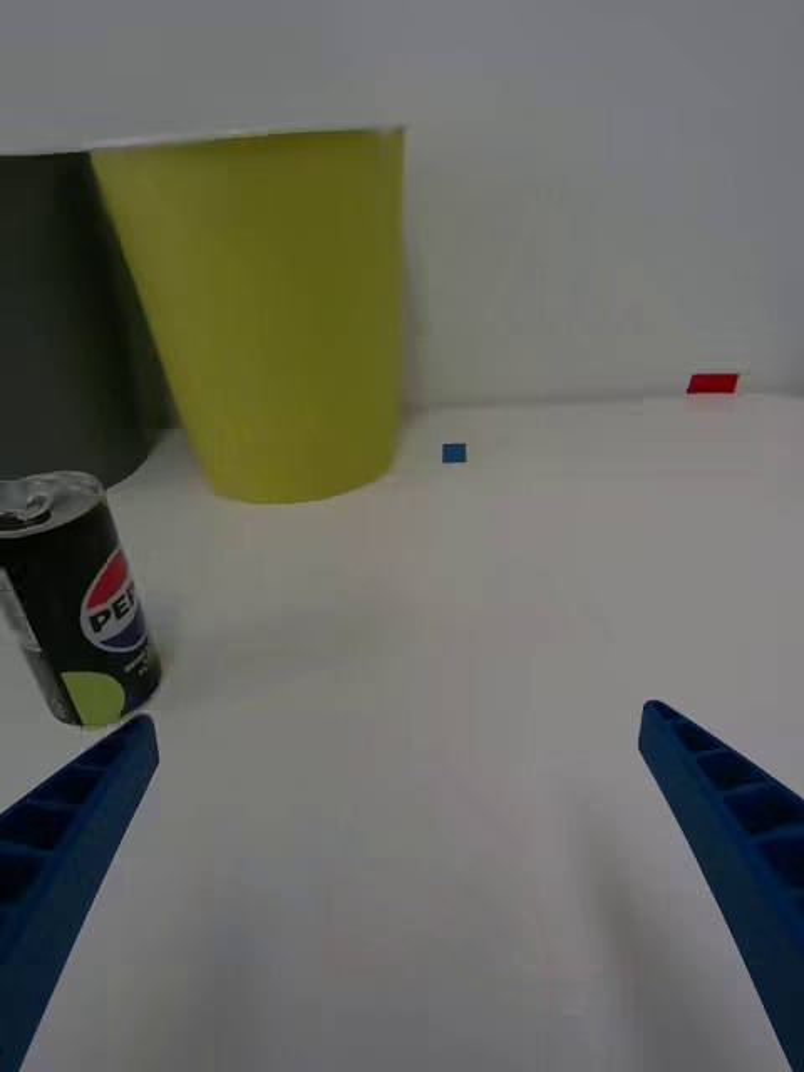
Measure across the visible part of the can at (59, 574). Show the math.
Physical size: about 11.3 cm
Endpoints: (27, 477), (109, 722)
Size in the image = sqrt((109 - 27)^2 + (722 - 477)^2) = 258 px
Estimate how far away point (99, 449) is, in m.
0.498
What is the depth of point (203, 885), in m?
0.230
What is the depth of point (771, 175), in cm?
51.9
